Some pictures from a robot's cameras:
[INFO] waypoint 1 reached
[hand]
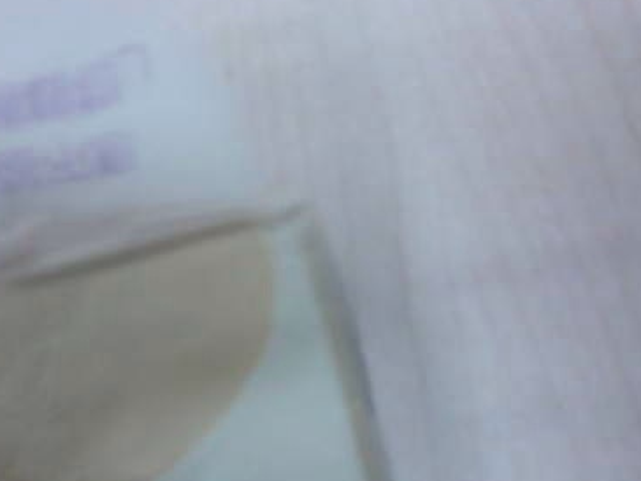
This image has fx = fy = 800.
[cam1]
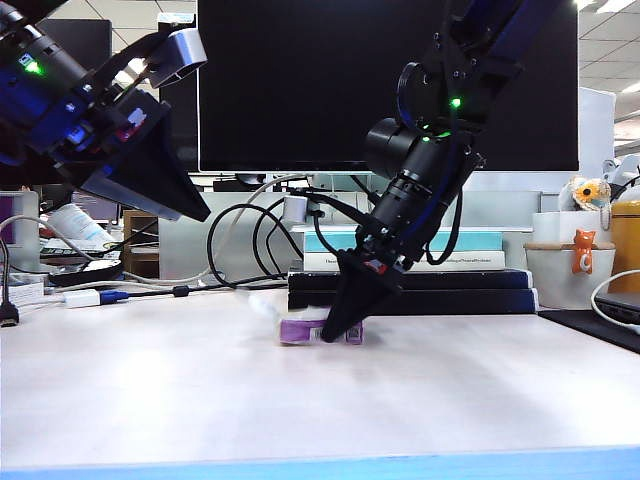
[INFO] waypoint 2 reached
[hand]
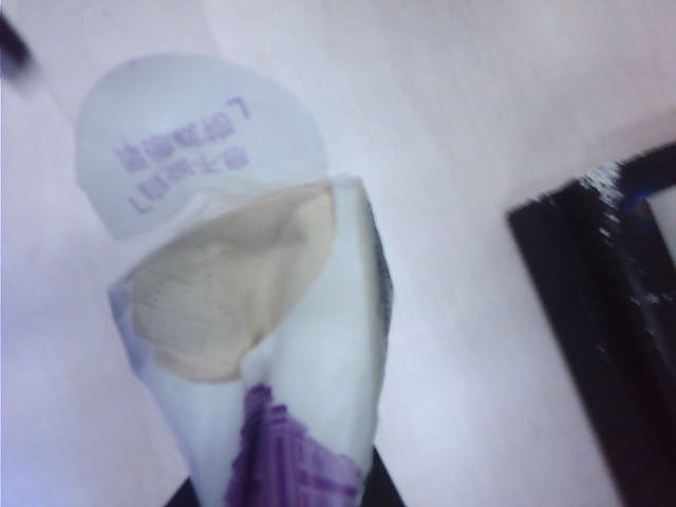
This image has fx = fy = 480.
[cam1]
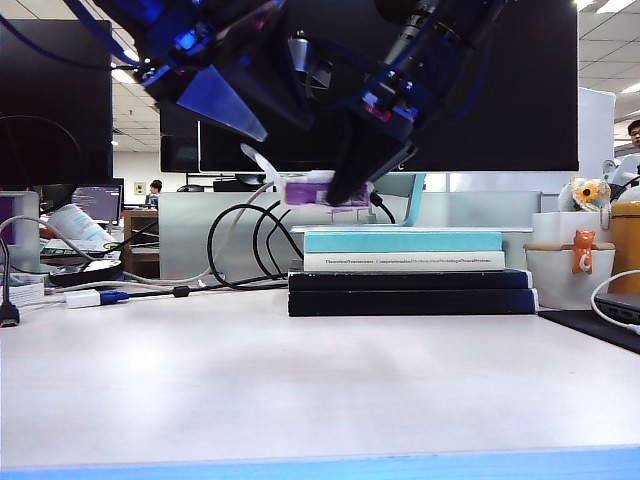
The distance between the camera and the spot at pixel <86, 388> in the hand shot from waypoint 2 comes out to 0.218 metres.
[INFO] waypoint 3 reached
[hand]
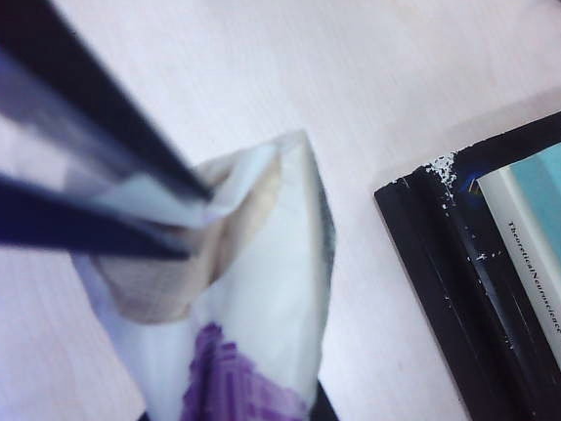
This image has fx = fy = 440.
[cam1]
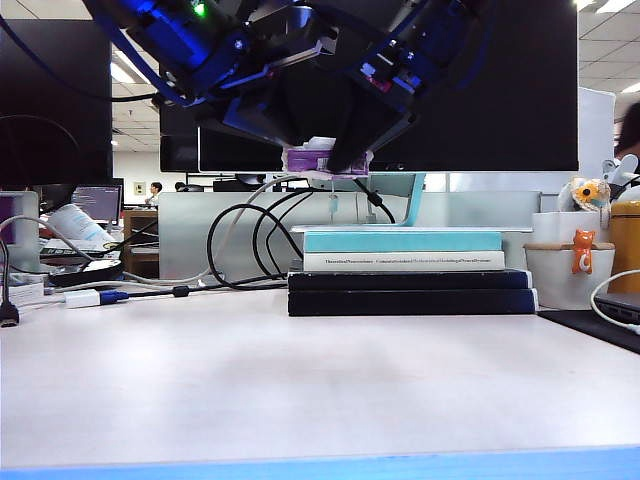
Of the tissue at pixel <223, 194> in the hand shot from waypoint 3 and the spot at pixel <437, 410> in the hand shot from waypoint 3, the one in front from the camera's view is the tissue at pixel <223, 194> in the hand shot from waypoint 3.
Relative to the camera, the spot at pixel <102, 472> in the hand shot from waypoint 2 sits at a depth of 0.213 metres.
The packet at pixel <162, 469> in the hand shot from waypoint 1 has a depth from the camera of 0.092 metres.
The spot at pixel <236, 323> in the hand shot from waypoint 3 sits 0.075 metres from the camera.
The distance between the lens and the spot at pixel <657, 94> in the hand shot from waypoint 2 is 0.270 metres.
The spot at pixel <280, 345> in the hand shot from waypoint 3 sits 0.074 metres from the camera.
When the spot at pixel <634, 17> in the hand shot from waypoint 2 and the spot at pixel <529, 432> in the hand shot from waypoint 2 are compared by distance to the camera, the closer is the spot at pixel <529, 432> in the hand shot from waypoint 2.
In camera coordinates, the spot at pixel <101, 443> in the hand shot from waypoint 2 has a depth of 0.215 metres.
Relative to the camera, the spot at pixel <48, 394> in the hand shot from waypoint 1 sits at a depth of 0.093 metres.
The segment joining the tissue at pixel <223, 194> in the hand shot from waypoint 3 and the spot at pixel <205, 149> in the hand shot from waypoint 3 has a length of 0.197 metres.
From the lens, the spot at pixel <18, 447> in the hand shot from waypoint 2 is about 0.211 metres away.
